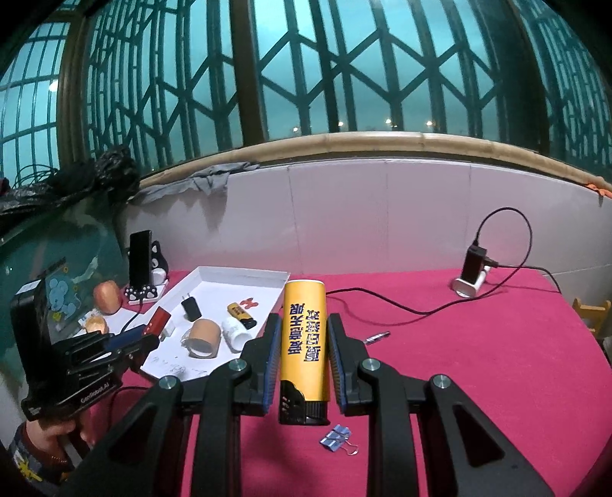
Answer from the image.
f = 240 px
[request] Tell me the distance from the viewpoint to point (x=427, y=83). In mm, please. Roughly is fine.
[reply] 486
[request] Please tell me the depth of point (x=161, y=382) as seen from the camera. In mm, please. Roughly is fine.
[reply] 64
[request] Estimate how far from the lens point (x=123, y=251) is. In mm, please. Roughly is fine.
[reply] 603
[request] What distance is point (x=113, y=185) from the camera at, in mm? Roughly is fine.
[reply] 454
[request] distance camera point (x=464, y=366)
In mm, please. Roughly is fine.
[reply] 263
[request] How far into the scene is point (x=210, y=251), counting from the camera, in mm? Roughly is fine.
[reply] 576
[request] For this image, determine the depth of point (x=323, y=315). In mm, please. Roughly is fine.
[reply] 121
